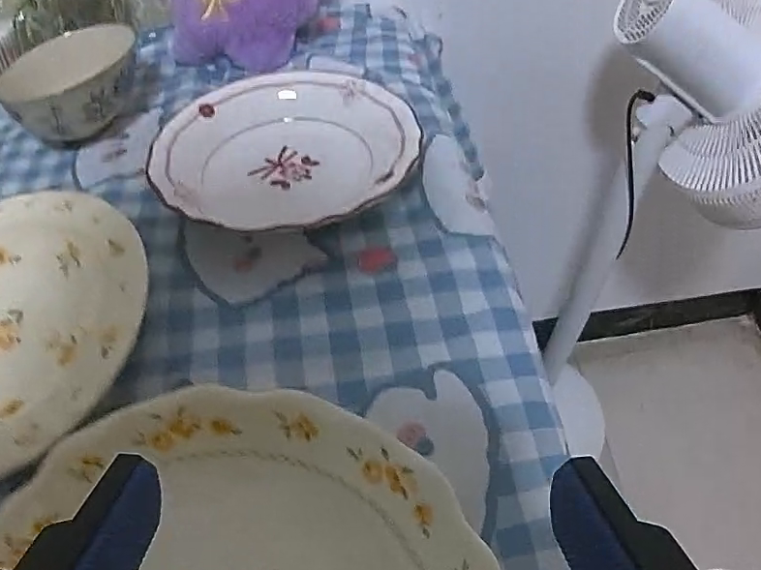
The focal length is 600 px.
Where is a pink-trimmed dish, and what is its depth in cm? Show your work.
Position in the image: (296, 150)
Edges: (149, 157), (420, 144)
Size in pixels = √((420 − 149)² + (157 − 144)²) = 271 px
True size ≈ 17.5 cm
Depth = focal length × true size ÷ size in pixels = 600 × 17.5 ÷ 271 = 38.7 cm
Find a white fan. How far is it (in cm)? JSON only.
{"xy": [758, 120], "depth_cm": 45.6}
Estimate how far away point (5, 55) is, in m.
0.49
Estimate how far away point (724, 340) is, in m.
1.14
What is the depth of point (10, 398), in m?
0.28
